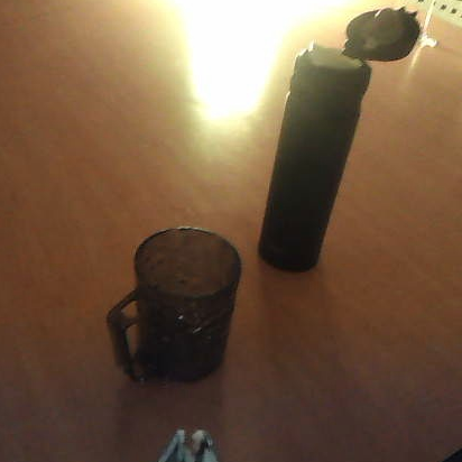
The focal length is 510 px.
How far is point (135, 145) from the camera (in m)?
0.687
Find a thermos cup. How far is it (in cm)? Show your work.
Position in the image: (310, 162)
Opposite edges: (263, 256), (374, 10)
Size in pixels = sqrt((374 - 263)^2 + (256 - 10)^2) = 270 px
Physical size ≈ 24.8 cm
Distance from the camera = focal length * physical size / size in pixels = 510 * 24.8 / 270 = 46.8 cm
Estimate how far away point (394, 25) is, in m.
0.425
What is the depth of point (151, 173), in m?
0.639
